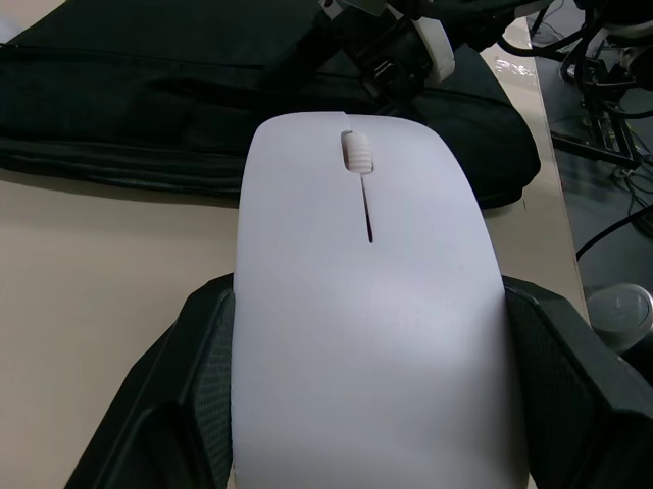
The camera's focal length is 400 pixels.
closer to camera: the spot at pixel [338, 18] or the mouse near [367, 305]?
The mouse near [367, 305].
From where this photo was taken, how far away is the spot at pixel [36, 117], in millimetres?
237 mm.
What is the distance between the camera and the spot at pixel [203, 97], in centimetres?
26.3 cm.
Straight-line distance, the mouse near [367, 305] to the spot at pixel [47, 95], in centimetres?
27.0 cm.
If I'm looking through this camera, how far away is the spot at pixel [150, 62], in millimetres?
278 mm.
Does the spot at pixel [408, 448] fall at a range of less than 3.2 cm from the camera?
No.
